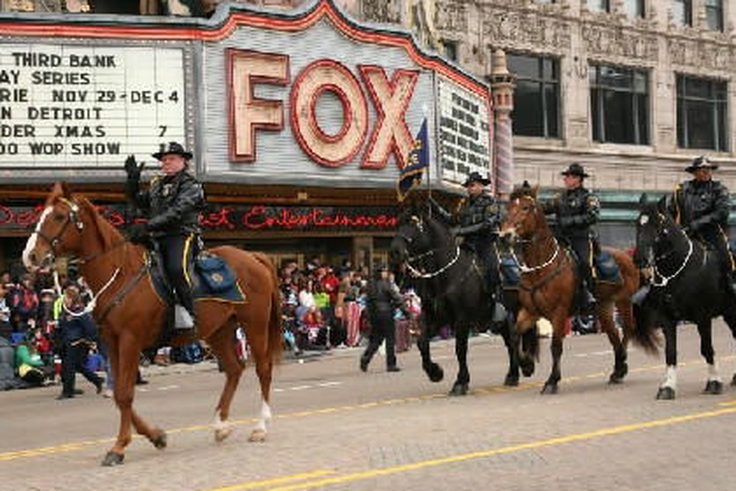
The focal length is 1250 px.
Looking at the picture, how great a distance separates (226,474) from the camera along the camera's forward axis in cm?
1066

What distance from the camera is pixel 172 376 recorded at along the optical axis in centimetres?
2536

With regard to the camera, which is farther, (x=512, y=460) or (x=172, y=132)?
(x=172, y=132)

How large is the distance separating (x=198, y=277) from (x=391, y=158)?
21160mm

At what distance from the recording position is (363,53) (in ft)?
107

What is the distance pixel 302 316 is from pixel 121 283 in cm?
1779

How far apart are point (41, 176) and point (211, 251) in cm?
1584

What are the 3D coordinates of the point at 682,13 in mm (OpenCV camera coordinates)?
(12974, -9575, 51744)

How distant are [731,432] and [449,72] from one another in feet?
78.2

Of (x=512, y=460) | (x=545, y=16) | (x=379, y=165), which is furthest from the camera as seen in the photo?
(x=545, y=16)

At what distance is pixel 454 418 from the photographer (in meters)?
13.9

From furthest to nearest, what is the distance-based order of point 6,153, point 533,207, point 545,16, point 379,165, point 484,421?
point 545,16 > point 379,165 > point 6,153 > point 533,207 > point 484,421

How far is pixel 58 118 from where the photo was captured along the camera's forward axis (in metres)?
27.8

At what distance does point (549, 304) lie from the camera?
54.7ft

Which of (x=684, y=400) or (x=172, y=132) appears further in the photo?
(x=172, y=132)

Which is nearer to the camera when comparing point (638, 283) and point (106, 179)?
point (638, 283)

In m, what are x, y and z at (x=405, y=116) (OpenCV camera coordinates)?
(1.00, -3.43, 33.42)

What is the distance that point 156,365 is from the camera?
27.0 meters

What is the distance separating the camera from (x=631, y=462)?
10.7 m

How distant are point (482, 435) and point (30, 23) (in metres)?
18.6

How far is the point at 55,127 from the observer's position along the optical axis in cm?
2780

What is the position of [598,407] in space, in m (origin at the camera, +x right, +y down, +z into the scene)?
(2.66, 1.87, 14.44)

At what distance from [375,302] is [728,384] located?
8447 millimetres
